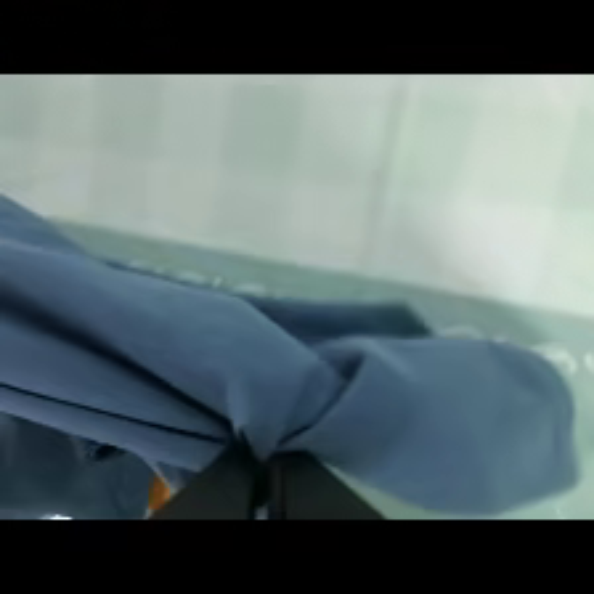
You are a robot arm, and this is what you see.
Need depth of pixel (465, 186) from the camera. Tell me briefly.
Answer: 27 centimetres, roughly.
Compared with pixel (574, 407), is pixel (237, 271) closer to the camera? Reply YES or NO.
Answer: NO
What depth would a depth sensor at the camera report for pixel (239, 165)? Tell me briefly.
Answer: Estimated at 31 centimetres.
